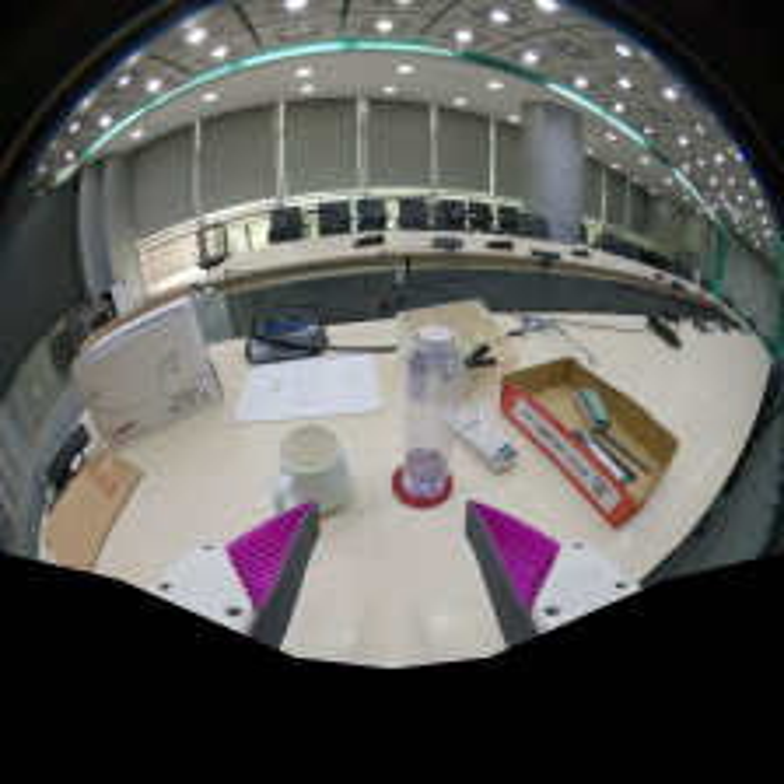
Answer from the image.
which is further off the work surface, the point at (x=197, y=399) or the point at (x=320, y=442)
The point at (x=320, y=442)

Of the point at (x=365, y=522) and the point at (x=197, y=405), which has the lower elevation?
The point at (x=365, y=522)

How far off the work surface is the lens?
373 mm

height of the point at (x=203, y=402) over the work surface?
22 mm

